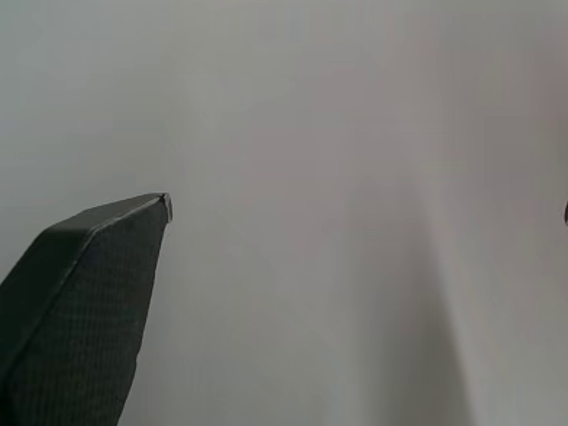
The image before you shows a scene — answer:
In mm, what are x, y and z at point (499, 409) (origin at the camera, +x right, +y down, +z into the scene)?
(50, 45, 131)

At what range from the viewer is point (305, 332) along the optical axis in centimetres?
13.1

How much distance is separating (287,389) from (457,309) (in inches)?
1.82

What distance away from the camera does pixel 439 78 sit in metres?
0.174

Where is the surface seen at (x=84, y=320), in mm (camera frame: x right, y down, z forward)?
(-23, 13, 71)

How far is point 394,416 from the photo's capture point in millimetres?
127

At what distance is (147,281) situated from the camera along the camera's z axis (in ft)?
0.310

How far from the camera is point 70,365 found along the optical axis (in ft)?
0.222

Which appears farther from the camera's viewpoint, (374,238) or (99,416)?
(374,238)

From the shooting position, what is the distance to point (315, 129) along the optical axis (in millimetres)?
156

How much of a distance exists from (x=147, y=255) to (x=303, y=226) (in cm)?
5.6

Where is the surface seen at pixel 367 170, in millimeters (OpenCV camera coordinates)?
(23, -12, 153)

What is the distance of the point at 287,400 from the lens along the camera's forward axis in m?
0.124

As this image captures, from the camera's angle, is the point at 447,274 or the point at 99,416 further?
the point at 447,274

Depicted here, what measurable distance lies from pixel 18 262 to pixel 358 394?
0.266ft

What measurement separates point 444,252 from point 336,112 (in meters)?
0.049

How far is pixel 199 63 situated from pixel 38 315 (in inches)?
4.23

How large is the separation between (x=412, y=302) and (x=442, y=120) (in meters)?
0.058

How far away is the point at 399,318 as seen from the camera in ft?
0.447

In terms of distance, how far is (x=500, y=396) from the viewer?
13.2 centimetres

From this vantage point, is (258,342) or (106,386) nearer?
(106,386)
